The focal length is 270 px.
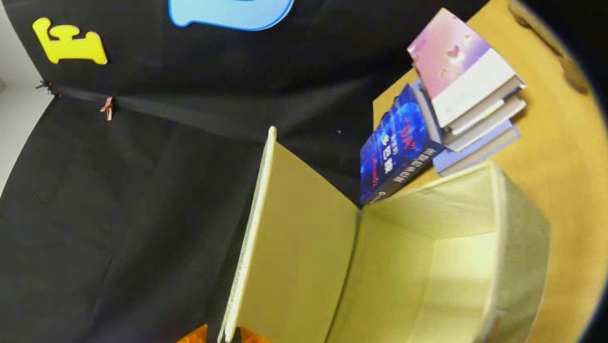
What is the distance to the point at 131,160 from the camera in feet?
3.029

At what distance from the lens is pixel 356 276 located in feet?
0.981

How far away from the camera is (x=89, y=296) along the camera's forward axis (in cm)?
63.8

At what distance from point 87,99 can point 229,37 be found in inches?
34.24

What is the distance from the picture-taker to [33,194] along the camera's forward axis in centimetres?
71.6

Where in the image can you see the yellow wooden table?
(569,179)

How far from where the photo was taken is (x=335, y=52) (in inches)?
27.87

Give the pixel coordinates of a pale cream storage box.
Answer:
(510, 254)

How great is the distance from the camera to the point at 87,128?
924mm

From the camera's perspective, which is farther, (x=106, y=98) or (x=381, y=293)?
(x=106, y=98)

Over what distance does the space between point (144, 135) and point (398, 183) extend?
38.39 inches

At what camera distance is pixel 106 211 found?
803mm

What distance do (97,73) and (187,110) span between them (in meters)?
0.458

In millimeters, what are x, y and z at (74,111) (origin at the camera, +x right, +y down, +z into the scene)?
(-1039, -395, 942)

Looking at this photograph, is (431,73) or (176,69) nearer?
(431,73)

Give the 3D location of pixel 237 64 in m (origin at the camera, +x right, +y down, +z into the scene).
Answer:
(-0.186, -0.401, 0.808)

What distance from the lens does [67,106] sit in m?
0.942

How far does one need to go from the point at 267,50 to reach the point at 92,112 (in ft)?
2.918

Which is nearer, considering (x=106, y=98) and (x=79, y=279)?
(x=79, y=279)
